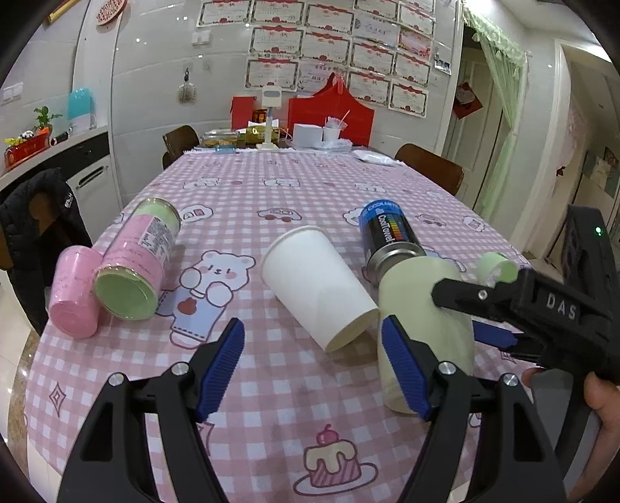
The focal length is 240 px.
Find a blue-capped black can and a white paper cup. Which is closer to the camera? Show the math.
Blue-capped black can: pixel (388, 240), depth ≈ 22.6 cm
White paper cup: pixel (318, 283), depth ≈ 17.5 cm
Comparison: 17.5 < 22.6
Answer: white paper cup
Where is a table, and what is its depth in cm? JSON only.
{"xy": [271, 194], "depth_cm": 43.5}
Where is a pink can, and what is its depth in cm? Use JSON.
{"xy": [136, 263], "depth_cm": 15.5}
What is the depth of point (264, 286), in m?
0.239
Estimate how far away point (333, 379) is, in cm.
16.6
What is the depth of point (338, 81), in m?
0.878
